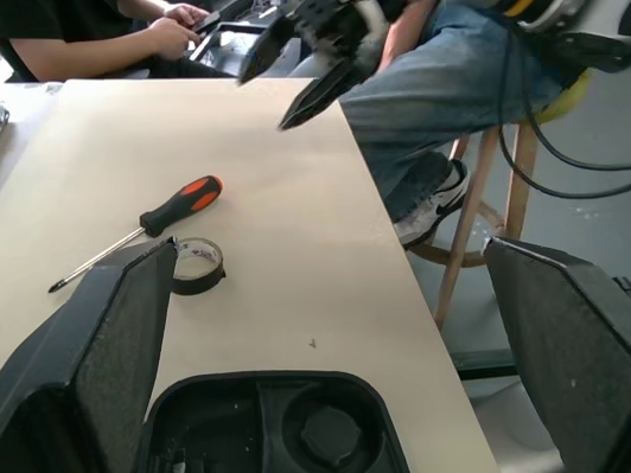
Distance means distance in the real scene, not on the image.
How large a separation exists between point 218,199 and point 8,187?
0.21 m

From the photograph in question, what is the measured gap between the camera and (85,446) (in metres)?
0.06

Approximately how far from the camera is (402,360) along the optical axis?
31.7 centimetres

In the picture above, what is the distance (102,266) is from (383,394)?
251 millimetres

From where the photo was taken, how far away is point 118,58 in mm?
973

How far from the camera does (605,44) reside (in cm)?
37.1

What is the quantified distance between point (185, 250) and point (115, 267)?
30.8 cm

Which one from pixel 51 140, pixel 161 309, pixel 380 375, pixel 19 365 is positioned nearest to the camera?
pixel 19 365

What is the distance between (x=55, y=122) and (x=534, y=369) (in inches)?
23.78

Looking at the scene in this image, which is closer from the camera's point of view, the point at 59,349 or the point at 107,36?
the point at 59,349

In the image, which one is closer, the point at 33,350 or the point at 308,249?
the point at 33,350

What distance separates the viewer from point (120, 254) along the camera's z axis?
83 mm

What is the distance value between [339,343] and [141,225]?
20.2 cm

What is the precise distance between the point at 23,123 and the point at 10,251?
0.796 feet

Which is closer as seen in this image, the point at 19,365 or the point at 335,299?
the point at 19,365

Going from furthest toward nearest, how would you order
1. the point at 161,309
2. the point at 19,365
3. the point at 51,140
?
the point at 51,140 → the point at 161,309 → the point at 19,365

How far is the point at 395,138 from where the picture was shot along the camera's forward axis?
0.89 metres

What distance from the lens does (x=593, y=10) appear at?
1.199ft

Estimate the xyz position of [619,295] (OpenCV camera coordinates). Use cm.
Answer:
(4.5, 0.9, 7.2)

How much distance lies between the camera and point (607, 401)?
0.221ft

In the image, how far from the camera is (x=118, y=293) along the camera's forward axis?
7.0 cm

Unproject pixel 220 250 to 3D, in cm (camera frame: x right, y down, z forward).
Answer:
(-7.6, 1.2, 37.3)

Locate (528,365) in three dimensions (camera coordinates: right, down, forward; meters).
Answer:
(0.040, 0.024, 0.090)
